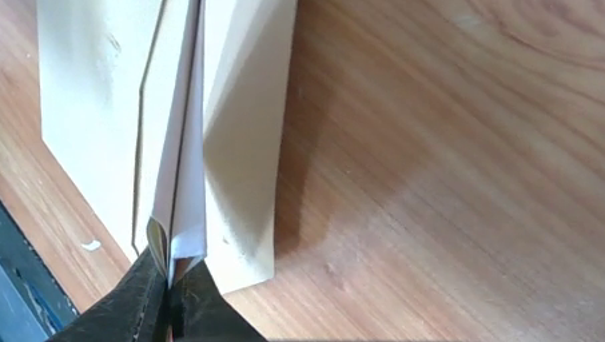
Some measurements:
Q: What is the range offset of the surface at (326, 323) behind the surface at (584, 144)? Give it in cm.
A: 7.8 centimeters
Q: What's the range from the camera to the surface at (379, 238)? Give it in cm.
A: 15.8 centimeters
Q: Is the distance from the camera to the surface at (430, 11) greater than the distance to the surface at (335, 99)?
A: no
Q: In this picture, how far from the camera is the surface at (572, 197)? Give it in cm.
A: 11.8 centimeters
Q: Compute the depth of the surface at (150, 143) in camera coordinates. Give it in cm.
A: 22.1 centimeters
